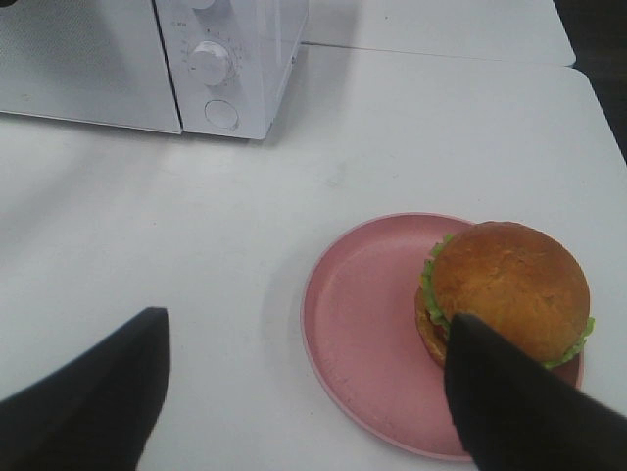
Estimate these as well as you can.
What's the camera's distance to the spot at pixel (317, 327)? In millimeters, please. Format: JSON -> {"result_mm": 392}
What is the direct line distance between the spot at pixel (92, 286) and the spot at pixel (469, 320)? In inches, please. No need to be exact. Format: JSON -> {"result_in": 15}
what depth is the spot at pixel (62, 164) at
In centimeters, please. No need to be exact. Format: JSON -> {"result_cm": 53}
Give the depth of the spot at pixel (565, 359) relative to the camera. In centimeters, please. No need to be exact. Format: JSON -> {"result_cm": 32}
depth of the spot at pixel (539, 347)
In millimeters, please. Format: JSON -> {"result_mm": 302}
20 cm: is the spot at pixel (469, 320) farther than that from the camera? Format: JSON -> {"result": false}
